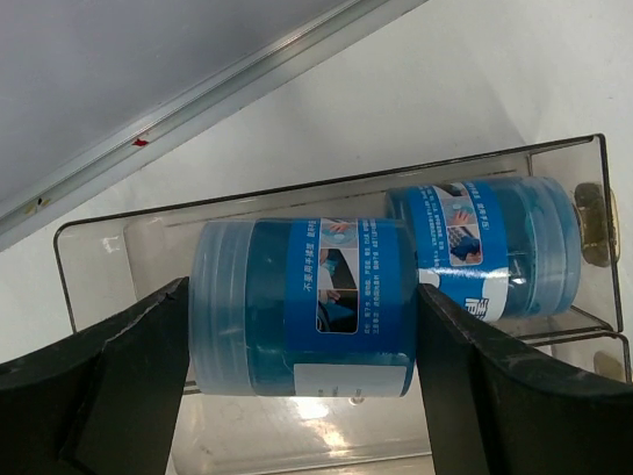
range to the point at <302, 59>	0.243 metres
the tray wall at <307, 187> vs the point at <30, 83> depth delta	0.055 metres
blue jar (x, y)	<301, 307>
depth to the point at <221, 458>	0.260 metres
